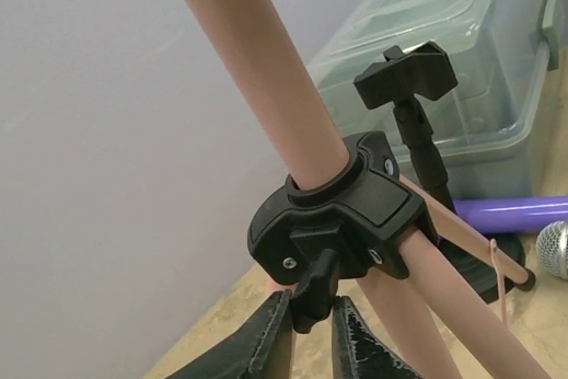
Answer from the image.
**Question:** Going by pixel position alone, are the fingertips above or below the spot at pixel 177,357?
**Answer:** above

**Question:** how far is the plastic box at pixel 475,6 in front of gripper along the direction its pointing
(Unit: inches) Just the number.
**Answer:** 13.0

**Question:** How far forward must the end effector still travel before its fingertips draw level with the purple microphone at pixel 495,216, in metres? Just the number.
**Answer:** 0.225

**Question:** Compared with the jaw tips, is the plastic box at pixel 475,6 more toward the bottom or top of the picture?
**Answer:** top

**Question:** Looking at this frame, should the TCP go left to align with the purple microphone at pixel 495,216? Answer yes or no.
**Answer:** no

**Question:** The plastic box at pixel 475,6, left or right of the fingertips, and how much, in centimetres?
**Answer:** 12.8 right

